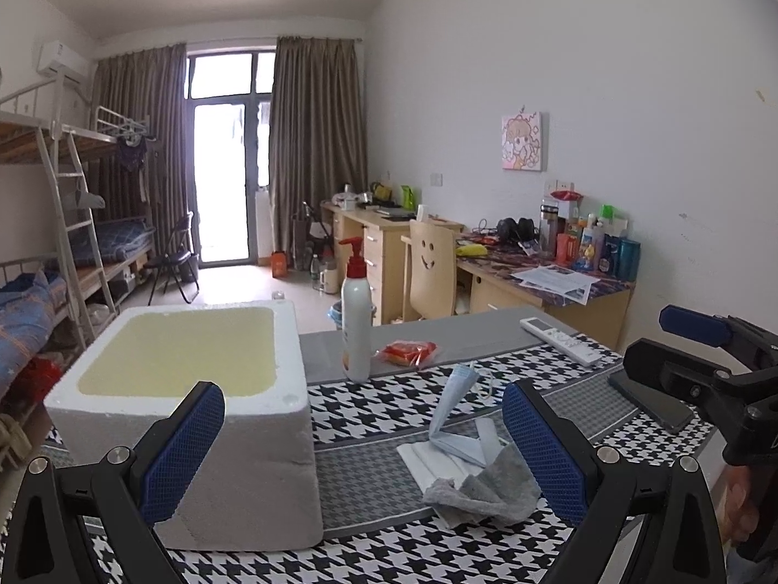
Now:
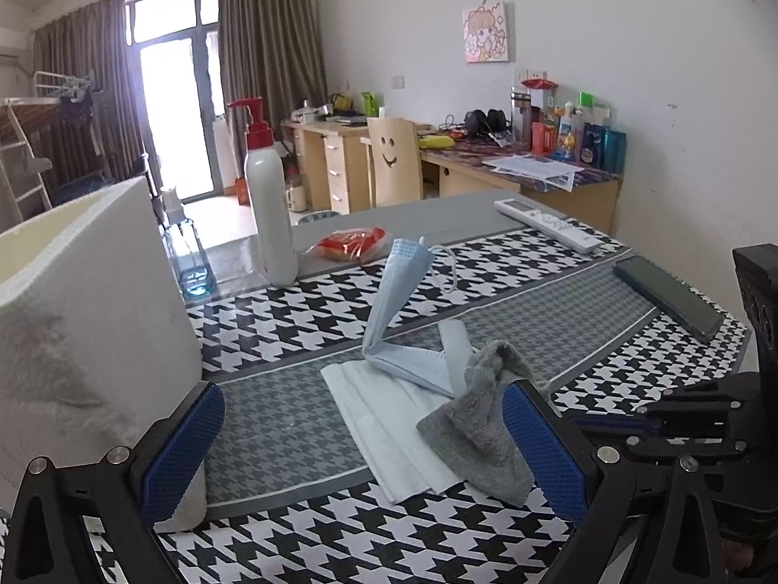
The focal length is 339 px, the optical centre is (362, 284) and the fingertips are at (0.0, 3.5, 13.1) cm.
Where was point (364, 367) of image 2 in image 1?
[428, 446]
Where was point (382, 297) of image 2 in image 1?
[444, 403]
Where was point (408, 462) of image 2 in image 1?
[457, 504]
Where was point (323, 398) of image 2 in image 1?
[399, 465]
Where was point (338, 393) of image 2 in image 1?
[409, 462]
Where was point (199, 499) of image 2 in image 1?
[319, 526]
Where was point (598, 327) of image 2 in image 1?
[588, 425]
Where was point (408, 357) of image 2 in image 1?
[456, 441]
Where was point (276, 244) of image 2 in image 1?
[359, 351]
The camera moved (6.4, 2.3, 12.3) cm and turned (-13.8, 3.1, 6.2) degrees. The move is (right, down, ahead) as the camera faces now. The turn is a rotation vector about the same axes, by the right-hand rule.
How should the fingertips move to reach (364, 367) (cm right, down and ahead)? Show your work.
In image 1: (428, 446)
Lens distortion: too large to triangulate
Estimated depth ≈ 24.1 cm
Right of the camera = (x - centre x) × depth / focal length = (364 - 362) × 24.1 / 339 = 0.1 cm
Down from the camera = (y - centre y) × depth / focal length = (367 - 284) × 24.1 / 339 = 5.9 cm
From the fingertips = (right, down, depth) - fingertips = (0.1, 5.9, 24.1) - (0.0, 3.5, 13.1) = (0.1, 2.4, 11.0) cm
If I closed now, would that point be between the fingertips? no
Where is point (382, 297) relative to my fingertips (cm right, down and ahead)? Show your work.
In image 1: (444, 403)
Lens distortion: too large to triangulate
Estimated depth ≈ 23.9 cm
Right of the camera = (x - centre x) × depth / focal length = (382 - 362) × 23.9 / 339 = 1.4 cm
Down from the camera = (y - centre y) × depth / focal length = (297 - 284) × 23.9 / 339 = 0.9 cm
From the fingertips = (right, down, depth) - fingertips = (1.4, 0.9, 23.9) - (0.0, 3.5, 13.1) = (1.4, -2.6, 10.8) cm
If I closed now, would that point be between the fingertips? no
